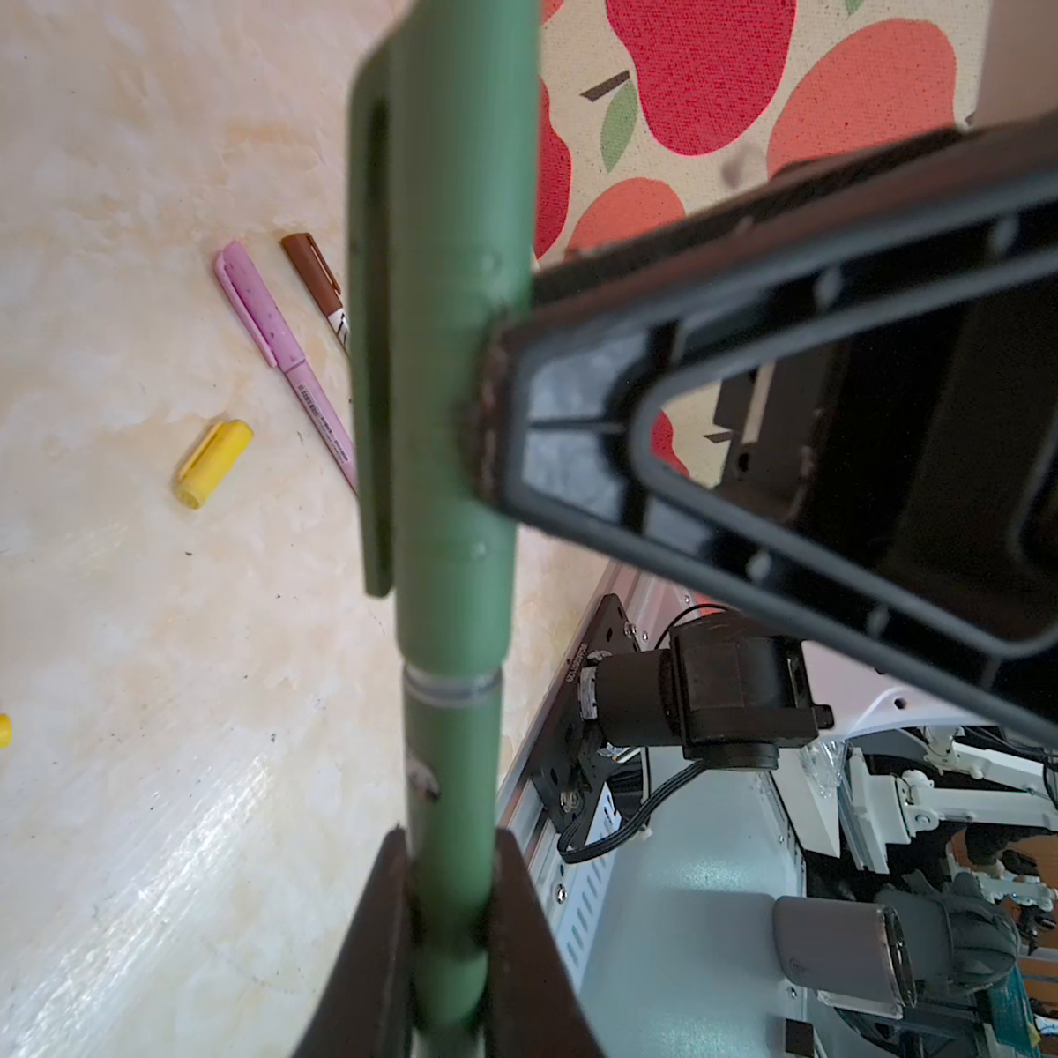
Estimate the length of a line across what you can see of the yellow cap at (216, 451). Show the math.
Real size ≈ 4.1 cm
Edges: (180, 501), (240, 420)
Size in the image = sqrt((240 - 180)^2 + (501 - 420)^2) = 101 px
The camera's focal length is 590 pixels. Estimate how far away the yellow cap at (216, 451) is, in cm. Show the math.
Distance from the camera = focal length * real size / size in the image = 590 * 4.1 / 101 = 24.0 cm
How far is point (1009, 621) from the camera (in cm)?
6.6
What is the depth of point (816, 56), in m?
0.481
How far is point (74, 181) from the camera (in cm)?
23.0
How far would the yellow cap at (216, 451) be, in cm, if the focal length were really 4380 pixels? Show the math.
Distance from the camera = focal length * real size / size in the image = 4380 * 4.1 / 101 = 177.8 cm
